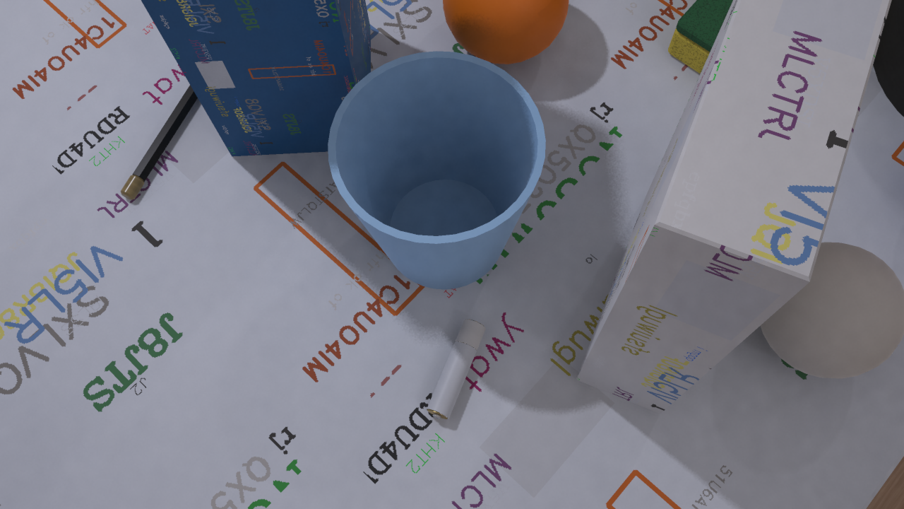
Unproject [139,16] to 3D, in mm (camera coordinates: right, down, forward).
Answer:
(-169, -128, 442)

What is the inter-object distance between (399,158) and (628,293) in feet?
0.505

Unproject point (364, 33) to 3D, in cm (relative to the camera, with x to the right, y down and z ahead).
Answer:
(-4.3, -10.8, 40.0)

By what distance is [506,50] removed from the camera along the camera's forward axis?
392mm

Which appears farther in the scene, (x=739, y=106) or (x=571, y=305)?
(x=571, y=305)

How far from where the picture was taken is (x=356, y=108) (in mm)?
324

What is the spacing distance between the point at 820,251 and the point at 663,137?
0.341 ft

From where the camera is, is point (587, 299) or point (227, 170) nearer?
point (587, 299)

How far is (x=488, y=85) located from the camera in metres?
0.330

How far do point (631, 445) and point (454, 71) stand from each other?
0.574ft

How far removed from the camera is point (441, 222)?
15.30 inches

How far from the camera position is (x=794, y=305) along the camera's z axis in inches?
12.80

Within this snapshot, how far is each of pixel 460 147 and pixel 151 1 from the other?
142mm

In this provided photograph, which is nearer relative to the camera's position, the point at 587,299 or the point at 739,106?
the point at 739,106

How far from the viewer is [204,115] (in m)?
0.418

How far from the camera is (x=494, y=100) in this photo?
33.4 cm

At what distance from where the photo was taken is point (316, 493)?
0.348 metres

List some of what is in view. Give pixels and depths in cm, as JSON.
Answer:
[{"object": "cup", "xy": [438, 162], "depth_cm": 38.5}, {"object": "battery", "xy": [456, 369], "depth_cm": 35.6}]
